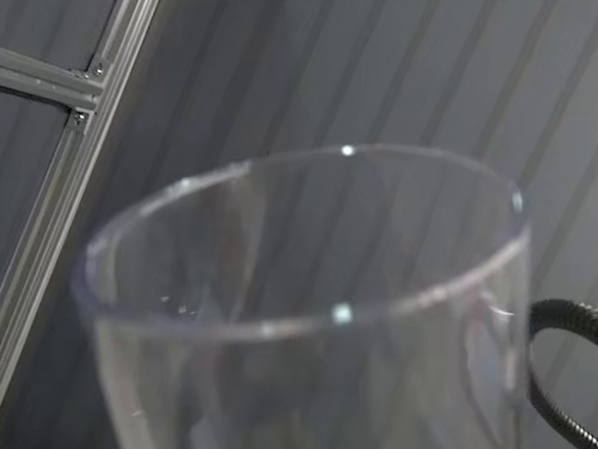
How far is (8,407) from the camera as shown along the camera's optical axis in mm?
882

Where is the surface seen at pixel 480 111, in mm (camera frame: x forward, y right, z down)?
(656, 198, -114)

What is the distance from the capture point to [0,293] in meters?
0.849

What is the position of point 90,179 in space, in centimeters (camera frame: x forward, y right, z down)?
(83.3, -26.5, -5.4)

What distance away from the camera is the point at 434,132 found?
0.674 meters

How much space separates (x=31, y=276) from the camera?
33.43 inches

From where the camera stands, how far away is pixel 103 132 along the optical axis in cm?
81.9

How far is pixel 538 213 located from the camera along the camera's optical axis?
0.635 m

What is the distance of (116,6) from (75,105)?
0.124m

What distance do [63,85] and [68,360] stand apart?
1.092ft

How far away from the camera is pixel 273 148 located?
742 millimetres

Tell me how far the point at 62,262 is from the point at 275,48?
1.268 ft

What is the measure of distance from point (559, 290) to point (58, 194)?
0.621 m

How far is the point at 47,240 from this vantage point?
84.2 cm

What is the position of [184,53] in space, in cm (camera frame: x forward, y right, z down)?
(78.4, -13.7, -19.7)

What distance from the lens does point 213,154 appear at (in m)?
0.770

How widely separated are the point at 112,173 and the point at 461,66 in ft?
1.486
